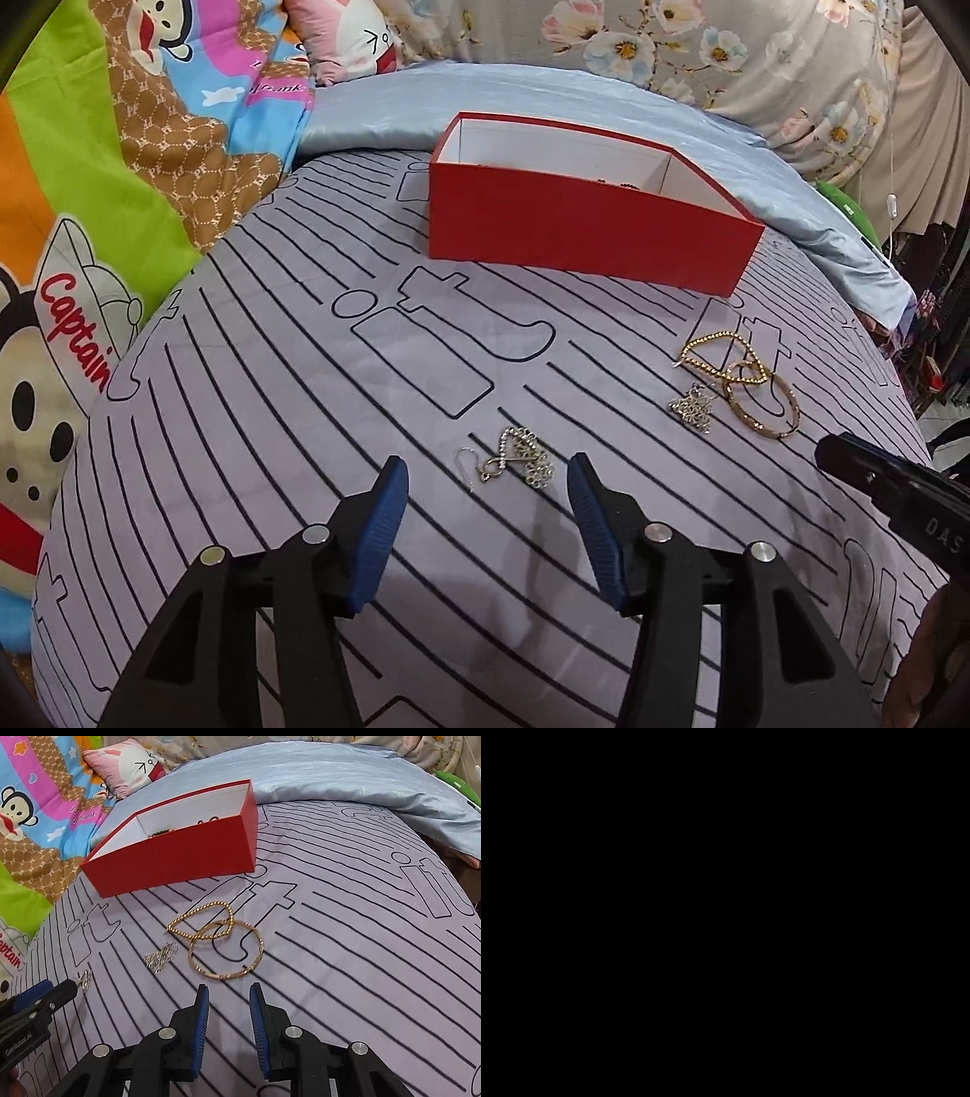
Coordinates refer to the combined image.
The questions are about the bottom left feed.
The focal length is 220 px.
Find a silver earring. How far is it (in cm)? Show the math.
Pixel: (161, 959)
Opposite edges: (149, 970), (170, 942)
Apparent size = √((170 − 149)² + (970 − 942)²) = 35 px
True size ≈ 3.2 cm
Distance = focal length × true size ÷ apparent size = 220 × 3.2 ÷ 35 = 20.1 cm
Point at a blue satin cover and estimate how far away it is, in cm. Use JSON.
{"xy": [350, 777], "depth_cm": 32.8}
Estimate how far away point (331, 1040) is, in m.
0.11
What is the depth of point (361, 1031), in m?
0.11
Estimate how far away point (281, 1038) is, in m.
0.08
